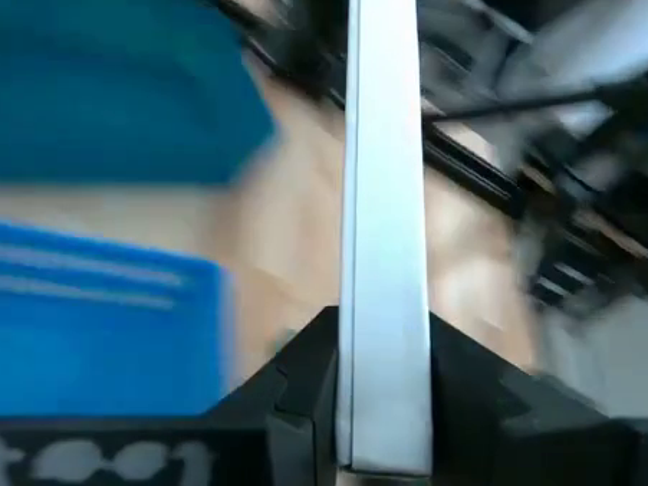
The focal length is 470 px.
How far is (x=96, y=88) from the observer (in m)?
0.409

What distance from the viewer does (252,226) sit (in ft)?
1.342

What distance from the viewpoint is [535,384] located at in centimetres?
6.7

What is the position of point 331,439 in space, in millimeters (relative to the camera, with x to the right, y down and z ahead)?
(1, 33, 78)

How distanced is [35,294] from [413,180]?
26.4 cm

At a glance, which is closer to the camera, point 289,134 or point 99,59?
point 99,59

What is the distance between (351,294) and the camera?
9.0 cm

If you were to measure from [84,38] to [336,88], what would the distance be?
283 millimetres

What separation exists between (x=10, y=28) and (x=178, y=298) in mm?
285

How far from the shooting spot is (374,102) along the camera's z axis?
10.8 cm

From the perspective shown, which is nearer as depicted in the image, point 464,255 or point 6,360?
point 6,360

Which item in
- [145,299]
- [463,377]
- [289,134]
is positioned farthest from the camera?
[289,134]

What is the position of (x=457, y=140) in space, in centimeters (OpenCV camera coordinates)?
(20.3, -15.6, 70.3)

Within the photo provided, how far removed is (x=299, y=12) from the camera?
1.903ft

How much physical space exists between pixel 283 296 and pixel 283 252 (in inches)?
1.82

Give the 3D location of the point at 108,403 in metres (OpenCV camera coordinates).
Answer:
(-0.124, 0.092, 0.268)

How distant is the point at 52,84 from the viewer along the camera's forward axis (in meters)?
0.387

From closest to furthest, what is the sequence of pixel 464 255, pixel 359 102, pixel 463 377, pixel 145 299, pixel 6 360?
pixel 463 377
pixel 359 102
pixel 6 360
pixel 145 299
pixel 464 255

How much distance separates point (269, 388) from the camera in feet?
0.221

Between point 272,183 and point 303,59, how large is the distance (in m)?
0.202

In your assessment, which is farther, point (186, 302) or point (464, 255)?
point (464, 255)

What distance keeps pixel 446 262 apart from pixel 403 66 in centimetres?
44.1

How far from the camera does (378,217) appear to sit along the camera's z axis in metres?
0.096
